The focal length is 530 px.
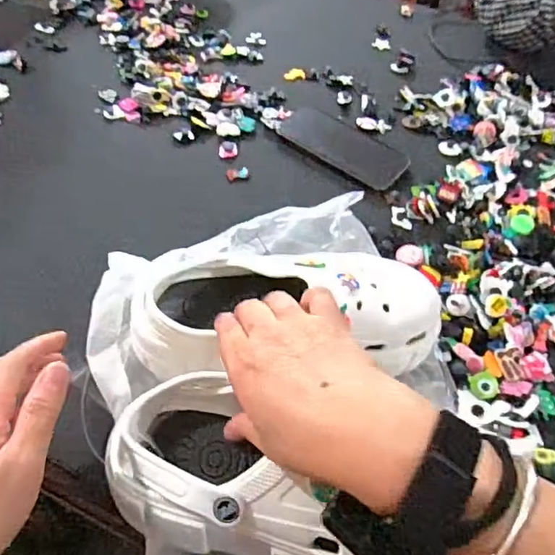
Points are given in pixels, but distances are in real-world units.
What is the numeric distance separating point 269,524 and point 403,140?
0.53 metres

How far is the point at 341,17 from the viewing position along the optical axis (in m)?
0.92

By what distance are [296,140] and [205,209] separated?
0.520 ft

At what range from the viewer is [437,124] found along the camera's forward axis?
0.73 metres

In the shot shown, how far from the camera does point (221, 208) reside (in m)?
0.60

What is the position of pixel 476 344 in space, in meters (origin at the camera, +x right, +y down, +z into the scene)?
(0.188, 0.063, 0.520)

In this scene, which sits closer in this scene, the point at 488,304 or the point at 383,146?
the point at 488,304

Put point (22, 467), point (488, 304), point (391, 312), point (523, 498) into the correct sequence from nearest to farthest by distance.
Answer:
point (523, 498), point (22, 467), point (391, 312), point (488, 304)

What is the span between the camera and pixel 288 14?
90.3 centimetres

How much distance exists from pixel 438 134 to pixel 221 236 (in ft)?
1.18

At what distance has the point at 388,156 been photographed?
26.08 inches

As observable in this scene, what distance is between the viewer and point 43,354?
12.97 inches

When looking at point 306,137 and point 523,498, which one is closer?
point 523,498

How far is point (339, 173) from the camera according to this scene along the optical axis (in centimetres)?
64.1

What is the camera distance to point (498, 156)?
0.70 m

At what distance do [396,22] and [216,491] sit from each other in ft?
2.84

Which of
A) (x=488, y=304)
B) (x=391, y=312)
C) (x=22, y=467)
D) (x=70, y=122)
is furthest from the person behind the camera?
(x=70, y=122)

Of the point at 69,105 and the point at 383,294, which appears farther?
the point at 69,105

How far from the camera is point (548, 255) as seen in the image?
0.57m

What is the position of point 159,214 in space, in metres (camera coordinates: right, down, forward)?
(-0.134, -0.072, 0.589)

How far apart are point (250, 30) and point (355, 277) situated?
58.1 centimetres

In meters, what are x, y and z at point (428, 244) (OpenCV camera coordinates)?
(0.159, -0.036, 0.577)

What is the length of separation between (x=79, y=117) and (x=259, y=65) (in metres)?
0.28
